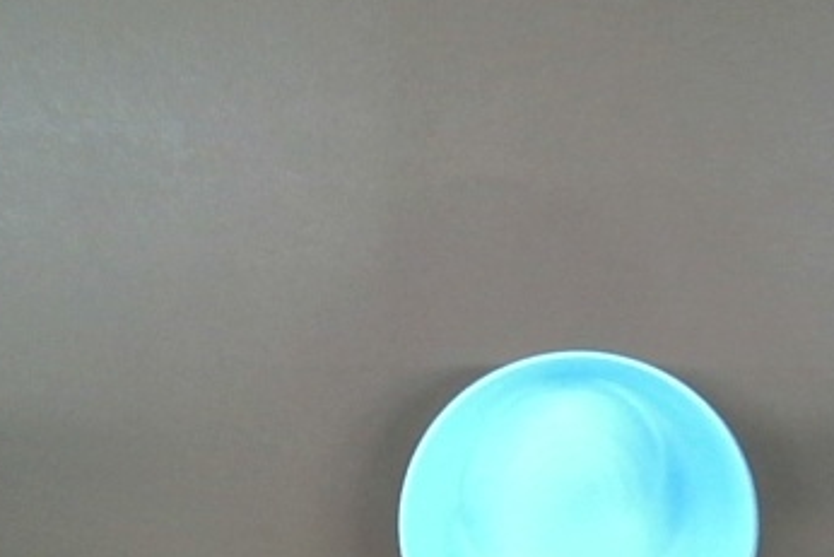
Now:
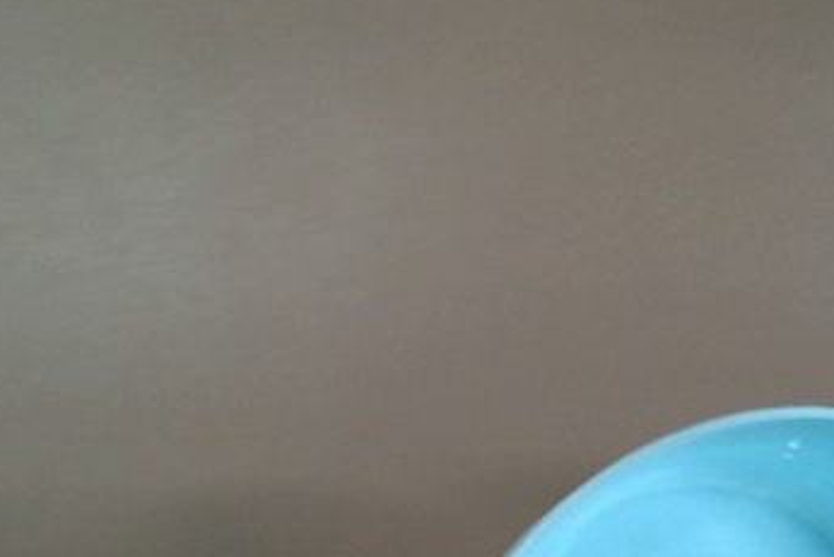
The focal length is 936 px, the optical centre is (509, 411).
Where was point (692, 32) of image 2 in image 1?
[251, 21]
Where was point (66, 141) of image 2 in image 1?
out of view
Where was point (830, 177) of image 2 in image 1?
[388, 168]
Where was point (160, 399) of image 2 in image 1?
out of view
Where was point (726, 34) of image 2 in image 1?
[284, 24]
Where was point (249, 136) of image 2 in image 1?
out of view
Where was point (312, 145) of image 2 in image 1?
out of view
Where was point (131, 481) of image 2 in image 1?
out of view
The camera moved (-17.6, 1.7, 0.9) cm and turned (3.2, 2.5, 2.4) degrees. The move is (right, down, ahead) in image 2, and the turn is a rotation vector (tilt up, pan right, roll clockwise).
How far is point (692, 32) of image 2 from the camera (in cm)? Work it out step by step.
Match in image 1: (251, 21)
Lens distortion: small
Without the rotation = (251, 21) rotated by (-3.2, -2.5, -2.4) degrees = (197, 88)
Shift in x = 197 - 692 = -495 px
Pixels from centre = 197 - 509 = -312 px
Depth = (focal length × move right - pixels from centre × move ahead) / shift = (936 × (-17.6) - (-312) × 0.9) / (-495) = (-16473.6 - (-280.8)) / (-495) = -16192.8 / (-495) = 32.7 cm
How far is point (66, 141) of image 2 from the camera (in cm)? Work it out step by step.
Match in image 1: out of view, so can't triangulate
Depth ≈ 32.2 cm
